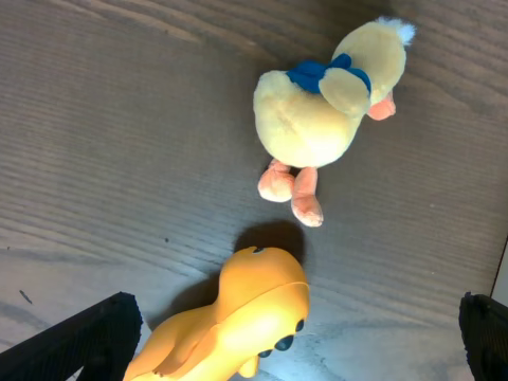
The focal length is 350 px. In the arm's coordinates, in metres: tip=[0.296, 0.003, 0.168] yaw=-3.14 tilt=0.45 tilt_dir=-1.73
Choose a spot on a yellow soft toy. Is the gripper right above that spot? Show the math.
Yellow soft toy: at (316, 98)
Where the gripper would land: (277, 230)
Gap right in the image ≈ 0.021 m
Gap up in the image ≈ 0.088 m
Image right, in the arm's axes = (cos(yaw), sin(yaw)) = (cos(-3.14), sin(-3.14)) = (-1.000, -0.002)
Image up, in the arm's axes = (-sin(yaw), cos(yaw)) = (0.002, -1.000)
Move = gap right * image right + gap up * image up = 0.021 * (-1.000, -0.002) + 0.088 * (0.002, -1.000) = (-0.021, -0.088) m
New position = tip + move = (0.296, 0.003) + (-0.021, -0.088) = (0.275, -0.085) m
Distance to move = sqrt((-0.021)^2 + (-0.088)^2) = 0.090 m
Lined up (within 0.02 m)? 0.090 >= 0.02, so no
